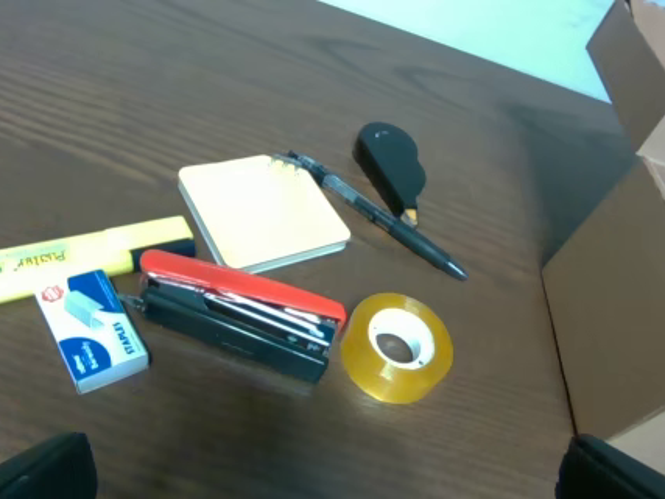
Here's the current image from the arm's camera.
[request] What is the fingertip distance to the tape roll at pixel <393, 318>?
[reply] Roughly 17.5 centimeters.
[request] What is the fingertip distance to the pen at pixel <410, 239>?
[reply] Roughly 24.2 centimeters.
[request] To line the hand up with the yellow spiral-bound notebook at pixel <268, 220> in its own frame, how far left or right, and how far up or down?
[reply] 3.1 centimeters to the left, 2.6 centimeters down.
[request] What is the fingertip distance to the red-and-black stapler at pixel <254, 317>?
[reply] Roughly 15.1 centimeters.
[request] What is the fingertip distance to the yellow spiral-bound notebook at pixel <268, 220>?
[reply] Roughly 21.2 centimeters.
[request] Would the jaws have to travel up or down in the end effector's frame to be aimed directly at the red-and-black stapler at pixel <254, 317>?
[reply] Down.
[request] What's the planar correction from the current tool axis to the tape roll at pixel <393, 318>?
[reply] 3.7 centimeters to the right, 6.3 centimeters down.
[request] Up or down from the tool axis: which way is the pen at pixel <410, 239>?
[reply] Down.
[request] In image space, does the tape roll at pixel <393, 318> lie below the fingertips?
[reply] No.
